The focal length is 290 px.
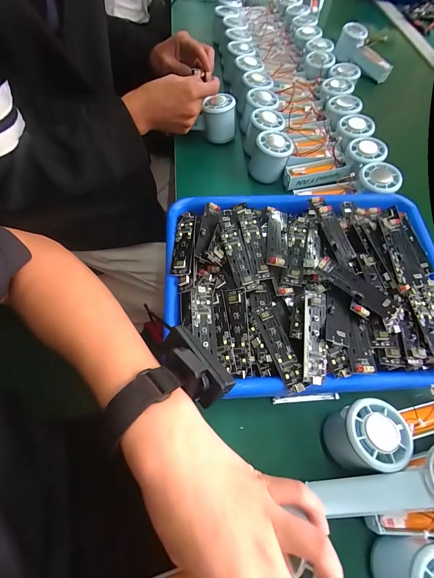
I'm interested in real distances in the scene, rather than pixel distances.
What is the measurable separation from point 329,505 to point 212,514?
129 mm

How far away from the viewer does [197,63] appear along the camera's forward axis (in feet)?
1.654

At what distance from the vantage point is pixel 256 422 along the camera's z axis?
31.0 centimetres

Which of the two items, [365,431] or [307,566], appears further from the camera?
[365,431]

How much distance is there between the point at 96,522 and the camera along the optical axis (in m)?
0.387

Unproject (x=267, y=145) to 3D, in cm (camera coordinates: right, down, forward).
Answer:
(7.6, -21.5, 43.6)

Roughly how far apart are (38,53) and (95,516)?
1.916 feet

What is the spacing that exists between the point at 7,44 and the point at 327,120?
0.458m

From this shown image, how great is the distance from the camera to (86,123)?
421 mm

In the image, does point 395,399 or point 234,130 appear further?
point 234,130

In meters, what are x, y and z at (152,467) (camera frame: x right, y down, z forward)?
(-0.041, 0.114, 0.185)

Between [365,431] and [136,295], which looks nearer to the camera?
[365,431]

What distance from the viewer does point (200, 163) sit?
561mm

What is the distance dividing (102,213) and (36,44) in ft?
0.800

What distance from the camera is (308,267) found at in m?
0.331

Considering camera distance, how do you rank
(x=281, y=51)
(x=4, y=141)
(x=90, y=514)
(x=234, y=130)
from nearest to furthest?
(x=4, y=141)
(x=90, y=514)
(x=234, y=130)
(x=281, y=51)

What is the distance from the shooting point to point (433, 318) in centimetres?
31.3

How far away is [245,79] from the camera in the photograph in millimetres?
511

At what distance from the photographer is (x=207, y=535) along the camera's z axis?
0.170 meters

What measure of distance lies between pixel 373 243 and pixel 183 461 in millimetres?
301

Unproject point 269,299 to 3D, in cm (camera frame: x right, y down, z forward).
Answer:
(6.0, 1.2, 32.9)

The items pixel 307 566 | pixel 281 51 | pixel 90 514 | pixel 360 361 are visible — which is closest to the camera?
pixel 307 566

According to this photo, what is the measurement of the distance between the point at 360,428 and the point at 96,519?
368mm
